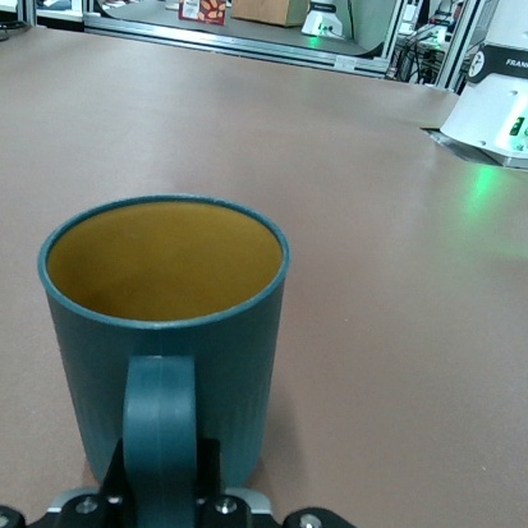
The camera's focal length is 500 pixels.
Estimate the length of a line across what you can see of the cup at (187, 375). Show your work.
Real size ≈ 6.7 cm
Opposite edges: (73, 405), (273, 354)
Size in pixels = √((273 - 73)² + (405 - 354)²) = 206 px
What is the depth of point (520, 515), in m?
0.20
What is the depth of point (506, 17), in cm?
69.5
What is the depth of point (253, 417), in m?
0.17
